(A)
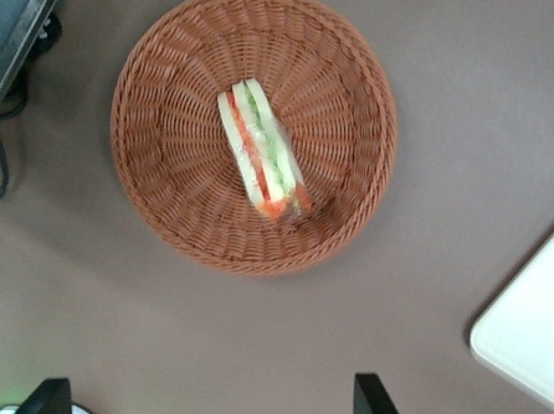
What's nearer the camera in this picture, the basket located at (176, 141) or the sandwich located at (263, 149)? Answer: The sandwich is nearer the lens.
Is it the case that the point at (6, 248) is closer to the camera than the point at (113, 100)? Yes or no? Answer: No
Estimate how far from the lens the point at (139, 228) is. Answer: The camera is 59.1 centimetres from the point at (139, 228).
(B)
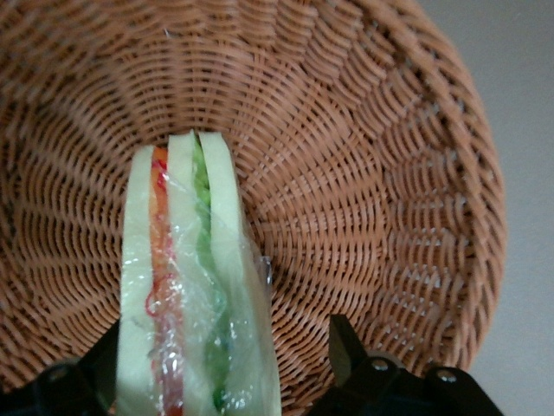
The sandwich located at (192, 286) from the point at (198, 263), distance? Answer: I get 0.9 centimetres.
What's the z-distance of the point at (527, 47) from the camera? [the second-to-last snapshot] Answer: I'd estimate 50.2 centimetres.
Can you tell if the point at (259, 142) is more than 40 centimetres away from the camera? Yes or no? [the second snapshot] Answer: No
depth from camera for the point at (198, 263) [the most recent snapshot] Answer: Looks like 12.8 centimetres.
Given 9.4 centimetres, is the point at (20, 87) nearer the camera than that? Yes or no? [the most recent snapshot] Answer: No
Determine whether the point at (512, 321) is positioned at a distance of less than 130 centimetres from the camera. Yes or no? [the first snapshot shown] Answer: Yes
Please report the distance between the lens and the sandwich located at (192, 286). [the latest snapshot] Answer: 12.3 centimetres from the camera.
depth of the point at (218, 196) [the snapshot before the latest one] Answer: Its depth is about 55.9 centimetres.
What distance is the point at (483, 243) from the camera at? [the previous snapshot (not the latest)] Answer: Maybe 55.6 centimetres.
